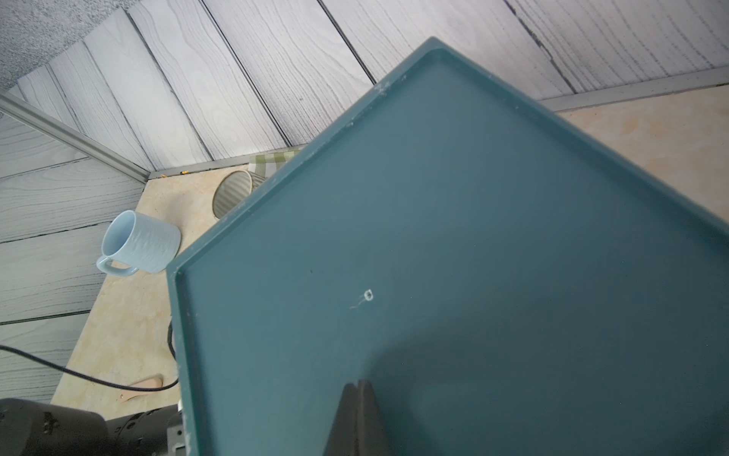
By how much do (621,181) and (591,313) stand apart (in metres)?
0.05

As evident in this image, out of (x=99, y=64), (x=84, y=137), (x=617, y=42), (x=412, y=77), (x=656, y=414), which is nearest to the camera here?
(x=656, y=414)

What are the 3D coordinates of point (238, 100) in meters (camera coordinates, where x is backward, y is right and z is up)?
(-0.452, -0.219, 0.227)

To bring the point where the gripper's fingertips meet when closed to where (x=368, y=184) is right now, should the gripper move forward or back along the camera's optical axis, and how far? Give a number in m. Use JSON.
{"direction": "forward", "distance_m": 0.031}

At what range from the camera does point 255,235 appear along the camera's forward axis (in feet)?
0.45

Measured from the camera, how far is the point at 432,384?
0.09m

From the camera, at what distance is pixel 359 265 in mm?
113

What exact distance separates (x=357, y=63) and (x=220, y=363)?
40.4cm

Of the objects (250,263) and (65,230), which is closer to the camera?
(250,263)

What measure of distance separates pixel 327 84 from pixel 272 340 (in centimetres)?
40.5

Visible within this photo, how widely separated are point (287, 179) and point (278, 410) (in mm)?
100

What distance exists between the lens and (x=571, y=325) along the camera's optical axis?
3.33 inches

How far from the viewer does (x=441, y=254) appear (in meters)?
0.11

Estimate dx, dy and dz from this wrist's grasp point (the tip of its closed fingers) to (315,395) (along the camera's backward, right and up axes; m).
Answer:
(-0.003, -0.023, -0.005)

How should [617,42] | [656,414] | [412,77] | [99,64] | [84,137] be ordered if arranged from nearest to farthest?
[656,414] < [412,77] < [617,42] < [99,64] < [84,137]

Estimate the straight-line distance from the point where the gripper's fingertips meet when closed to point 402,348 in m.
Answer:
0.02

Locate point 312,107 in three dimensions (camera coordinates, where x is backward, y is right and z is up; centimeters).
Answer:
(-44.5, -8.7, 21.1)

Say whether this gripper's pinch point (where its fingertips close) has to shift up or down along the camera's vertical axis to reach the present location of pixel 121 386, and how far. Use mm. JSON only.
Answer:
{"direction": "down", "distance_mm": 186}

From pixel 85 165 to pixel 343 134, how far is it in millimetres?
772

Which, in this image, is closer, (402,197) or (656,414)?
(656,414)

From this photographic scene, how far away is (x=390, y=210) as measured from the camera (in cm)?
11.8

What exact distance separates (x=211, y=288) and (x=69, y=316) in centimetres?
75.6

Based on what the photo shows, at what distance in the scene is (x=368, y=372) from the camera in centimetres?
9.4

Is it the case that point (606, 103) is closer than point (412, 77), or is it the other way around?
point (412, 77)

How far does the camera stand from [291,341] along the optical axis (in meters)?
0.11

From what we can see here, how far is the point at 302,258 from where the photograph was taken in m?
0.12

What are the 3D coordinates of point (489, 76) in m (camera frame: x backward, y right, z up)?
(-0.121, 0.060, 0.071)
